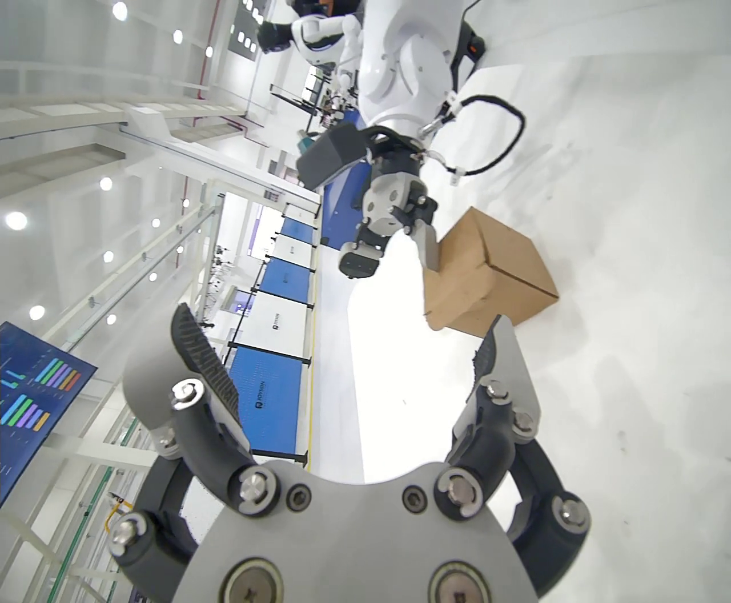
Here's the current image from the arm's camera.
In this photo, of the spot at pixel (201, 463) and the spot at pixel (569, 249), the more distant one is the spot at pixel (569, 249).
In this image, the depth of the spot at pixel (309, 394) is roughly 358.7 cm.
The photo places the spot at pixel (627, 543) at a depth of 13.8 cm.
In terms of distance to the camera, between the spot at pixel (399, 117) and the spot at pixel (564, 281) the larger belongs to the spot at pixel (399, 117).
Judging by eye, the spot at pixel (533, 264) is 24.2 cm from the camera.
